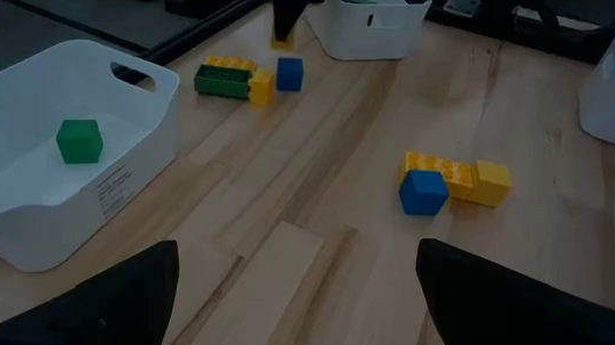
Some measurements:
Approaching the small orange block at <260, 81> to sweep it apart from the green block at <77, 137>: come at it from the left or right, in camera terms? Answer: Left.
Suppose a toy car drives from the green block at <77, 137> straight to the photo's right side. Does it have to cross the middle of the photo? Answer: Yes.
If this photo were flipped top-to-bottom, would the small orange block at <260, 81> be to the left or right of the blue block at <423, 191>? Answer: Left.
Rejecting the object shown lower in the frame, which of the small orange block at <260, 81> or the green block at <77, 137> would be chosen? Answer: The small orange block.
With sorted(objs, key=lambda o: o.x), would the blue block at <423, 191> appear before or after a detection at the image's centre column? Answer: After.
